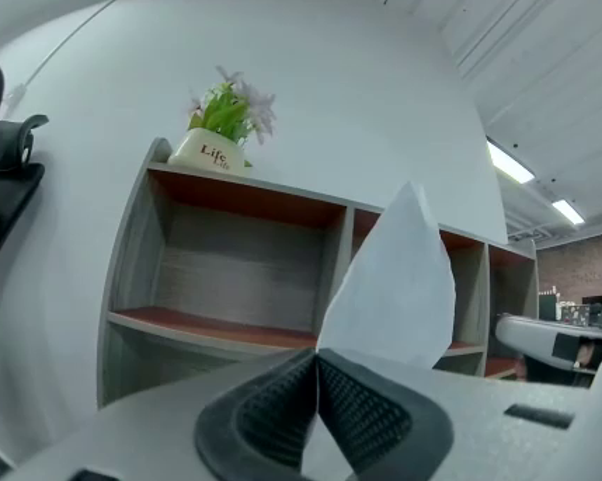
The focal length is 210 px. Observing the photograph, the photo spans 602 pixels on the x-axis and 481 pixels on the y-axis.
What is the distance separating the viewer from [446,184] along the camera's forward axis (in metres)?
0.53

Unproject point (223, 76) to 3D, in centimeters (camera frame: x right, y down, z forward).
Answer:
(-12.6, -26.2, 28.4)

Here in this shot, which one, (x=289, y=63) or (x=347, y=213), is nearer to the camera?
(x=347, y=213)

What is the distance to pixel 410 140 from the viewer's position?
1.796ft

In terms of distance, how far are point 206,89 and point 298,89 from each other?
244 mm

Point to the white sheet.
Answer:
[395,286]

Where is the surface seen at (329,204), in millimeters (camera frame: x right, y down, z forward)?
(40, -54, 303)

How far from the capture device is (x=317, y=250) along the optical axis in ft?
1.35

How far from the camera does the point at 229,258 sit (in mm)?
383

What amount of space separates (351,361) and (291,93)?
0.62 m

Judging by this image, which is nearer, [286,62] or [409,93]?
[286,62]

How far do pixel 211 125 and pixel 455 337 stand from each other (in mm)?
616

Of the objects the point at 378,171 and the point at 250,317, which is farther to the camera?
the point at 378,171

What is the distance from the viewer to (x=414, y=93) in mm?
633

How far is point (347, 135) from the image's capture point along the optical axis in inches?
19.85

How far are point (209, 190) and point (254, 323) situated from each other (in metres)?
0.24

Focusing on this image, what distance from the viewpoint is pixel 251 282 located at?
38.0 centimetres

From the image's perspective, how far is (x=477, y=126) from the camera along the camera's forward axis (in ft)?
2.25
